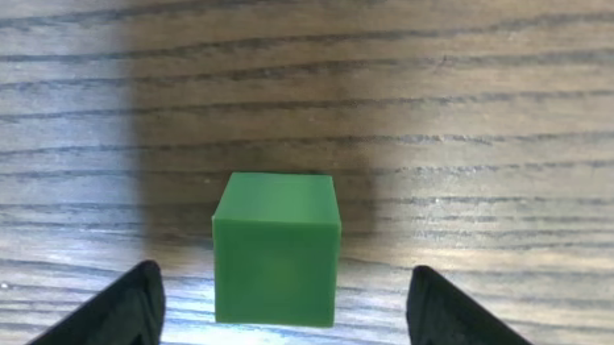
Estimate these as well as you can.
Taking depth into account, what's the distance between the surface at (558, 79) and the surface at (279, 289)? Round it. about 8cm
Estimate how far from the lens the surface at (419, 283) is. Round it. about 9cm
How far from the camera would you say the surface at (558, 79) is? Round it. about 11cm
How far off is the surface at (152, 292) from whoever took this picture? Round it. about 8cm
Length of the straight line joining the surface at (419, 283) and the surface at (240, 50)? Round it. about 7cm
